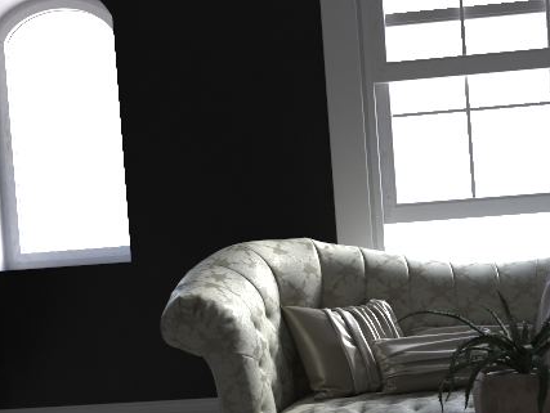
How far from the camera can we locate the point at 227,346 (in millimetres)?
4358

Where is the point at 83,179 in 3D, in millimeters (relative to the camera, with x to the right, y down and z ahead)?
(-1083, -148, 6578)

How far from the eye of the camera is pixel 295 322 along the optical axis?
4.91m

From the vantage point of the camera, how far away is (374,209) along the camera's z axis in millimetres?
5841

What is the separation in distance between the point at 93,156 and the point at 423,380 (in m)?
2.71

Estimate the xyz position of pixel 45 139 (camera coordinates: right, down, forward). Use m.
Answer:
(-1.30, -0.37, 6.62)

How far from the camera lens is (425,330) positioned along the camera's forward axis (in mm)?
5105

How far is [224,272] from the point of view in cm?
477

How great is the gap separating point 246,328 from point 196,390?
1737mm

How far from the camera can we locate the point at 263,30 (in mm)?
6068

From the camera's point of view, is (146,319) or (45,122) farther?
(45,122)

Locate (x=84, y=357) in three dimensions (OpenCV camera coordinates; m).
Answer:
(-1.03, 0.82, 6.19)

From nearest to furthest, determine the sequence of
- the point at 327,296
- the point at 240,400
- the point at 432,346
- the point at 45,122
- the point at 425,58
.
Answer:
the point at 240,400 < the point at 432,346 < the point at 327,296 < the point at 425,58 < the point at 45,122

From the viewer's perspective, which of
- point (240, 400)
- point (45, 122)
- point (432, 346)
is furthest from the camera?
point (45, 122)

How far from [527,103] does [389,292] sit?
1.32 meters

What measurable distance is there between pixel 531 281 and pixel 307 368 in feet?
3.73

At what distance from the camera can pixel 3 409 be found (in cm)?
626

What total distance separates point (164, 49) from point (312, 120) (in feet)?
2.88

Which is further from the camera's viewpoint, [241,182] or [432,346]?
[241,182]

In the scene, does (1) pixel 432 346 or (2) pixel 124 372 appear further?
(2) pixel 124 372

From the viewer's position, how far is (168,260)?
6123 mm

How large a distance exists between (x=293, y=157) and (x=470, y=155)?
3.04 feet

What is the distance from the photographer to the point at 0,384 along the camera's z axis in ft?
20.6
